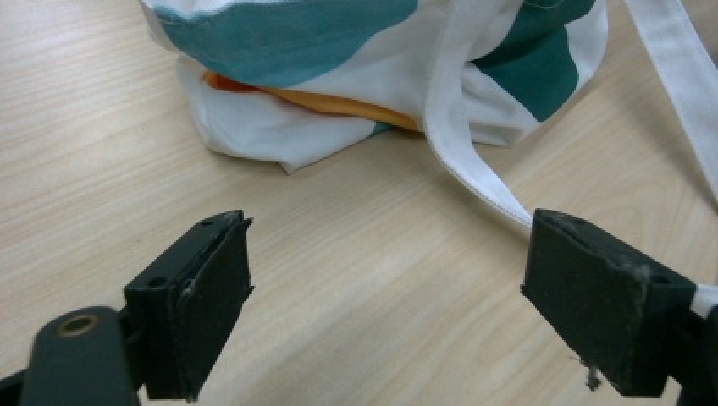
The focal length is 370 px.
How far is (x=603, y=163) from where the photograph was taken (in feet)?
0.72

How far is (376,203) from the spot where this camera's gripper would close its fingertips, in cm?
6.6

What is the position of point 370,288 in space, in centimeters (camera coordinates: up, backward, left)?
(-3.5, -15.1, -0.4)

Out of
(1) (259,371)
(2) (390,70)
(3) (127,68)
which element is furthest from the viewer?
(3) (127,68)

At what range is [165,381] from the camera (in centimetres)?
6.5

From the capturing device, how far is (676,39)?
0.25 meters

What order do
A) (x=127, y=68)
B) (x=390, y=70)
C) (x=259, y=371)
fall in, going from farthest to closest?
(x=127, y=68) > (x=390, y=70) > (x=259, y=371)

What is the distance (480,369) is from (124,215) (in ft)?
0.52

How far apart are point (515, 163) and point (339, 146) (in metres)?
0.10

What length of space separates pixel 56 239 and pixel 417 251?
5.88 inches

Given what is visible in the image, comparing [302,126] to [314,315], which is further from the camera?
[302,126]

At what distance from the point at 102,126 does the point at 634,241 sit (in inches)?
10.97

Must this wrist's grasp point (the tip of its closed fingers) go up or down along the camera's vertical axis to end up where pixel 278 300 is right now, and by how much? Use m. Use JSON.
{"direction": "down", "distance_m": 0.030}

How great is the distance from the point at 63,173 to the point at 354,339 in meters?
0.15

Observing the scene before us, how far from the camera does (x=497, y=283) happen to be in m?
0.16

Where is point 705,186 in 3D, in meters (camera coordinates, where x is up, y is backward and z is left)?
(0.010, -0.219, -0.208)

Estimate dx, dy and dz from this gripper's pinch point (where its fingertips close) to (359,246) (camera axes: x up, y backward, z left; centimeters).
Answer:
(-1.2, -5.0, 0.9)

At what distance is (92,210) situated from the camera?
15.7 cm

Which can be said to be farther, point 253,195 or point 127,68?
point 127,68

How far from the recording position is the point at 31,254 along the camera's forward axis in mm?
142

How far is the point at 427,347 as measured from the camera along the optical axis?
13.9 cm

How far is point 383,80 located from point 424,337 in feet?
0.38

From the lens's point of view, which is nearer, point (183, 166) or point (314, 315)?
point (314, 315)

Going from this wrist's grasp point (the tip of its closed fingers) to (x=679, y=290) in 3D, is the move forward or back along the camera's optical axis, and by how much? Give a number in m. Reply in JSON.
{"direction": "back", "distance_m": 0.052}

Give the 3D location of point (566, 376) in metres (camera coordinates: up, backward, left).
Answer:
(-0.066, -0.139, -0.079)

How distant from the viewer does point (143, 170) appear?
6.87 inches

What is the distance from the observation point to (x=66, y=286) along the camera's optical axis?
13.6 cm
